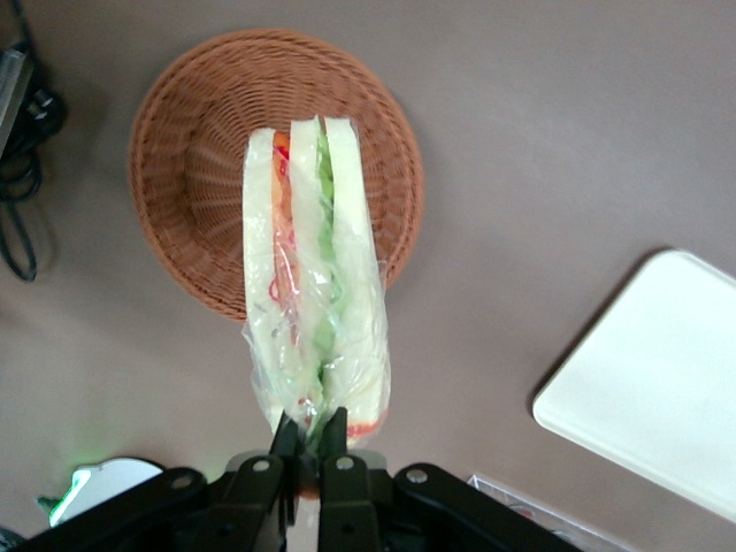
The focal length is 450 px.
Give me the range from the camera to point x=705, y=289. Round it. 0.50 metres.
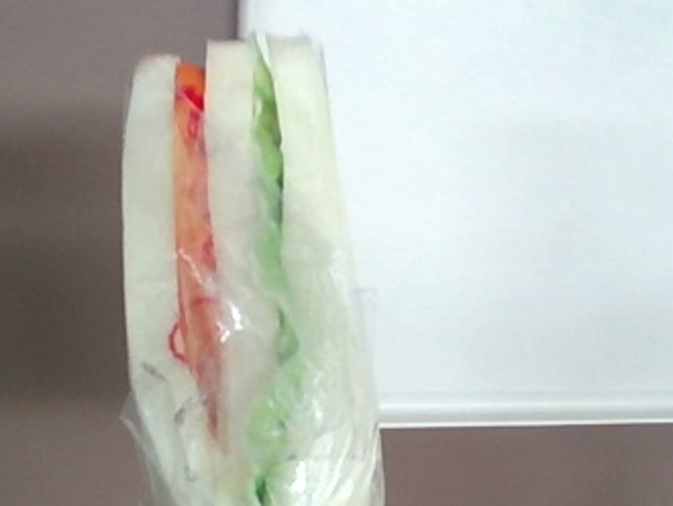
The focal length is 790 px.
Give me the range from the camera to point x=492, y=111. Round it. 0.44 metres.
